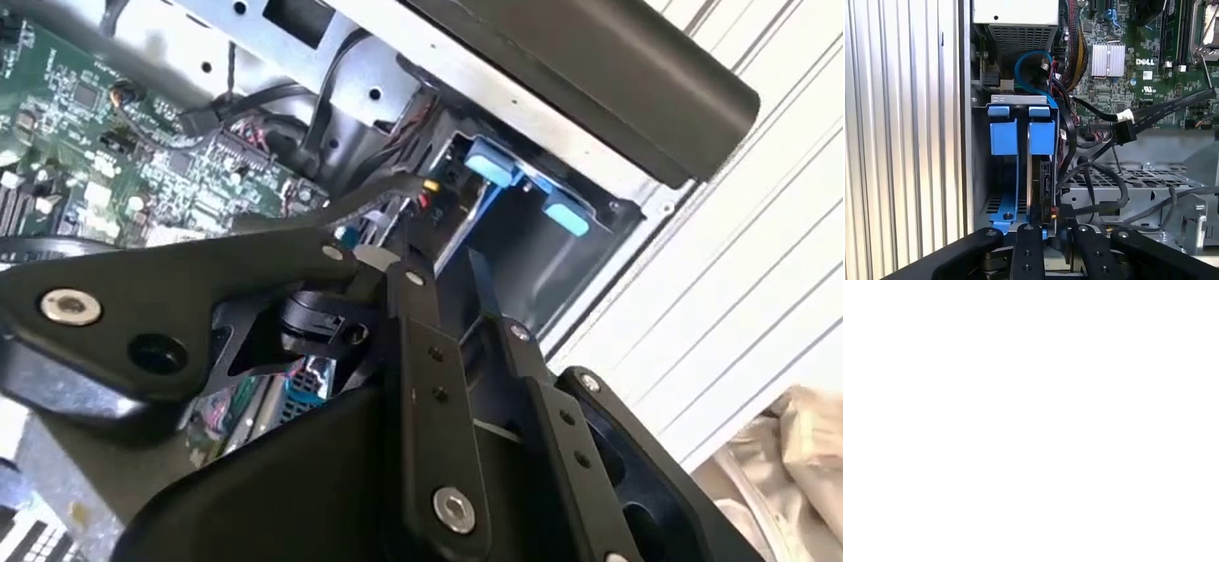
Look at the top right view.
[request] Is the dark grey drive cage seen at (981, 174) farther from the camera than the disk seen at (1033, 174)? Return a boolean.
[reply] true
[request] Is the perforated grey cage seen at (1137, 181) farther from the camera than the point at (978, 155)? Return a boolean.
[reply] true
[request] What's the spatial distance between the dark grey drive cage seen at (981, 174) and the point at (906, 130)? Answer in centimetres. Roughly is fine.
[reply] The distance is about 18 centimetres.
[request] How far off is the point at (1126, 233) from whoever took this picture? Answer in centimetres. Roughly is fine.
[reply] The camera is 11 centimetres from the point at (1126, 233).
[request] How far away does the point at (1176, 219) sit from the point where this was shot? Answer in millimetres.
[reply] Approximately 232 millimetres.
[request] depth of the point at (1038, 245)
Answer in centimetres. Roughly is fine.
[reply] Close to 10 centimetres.
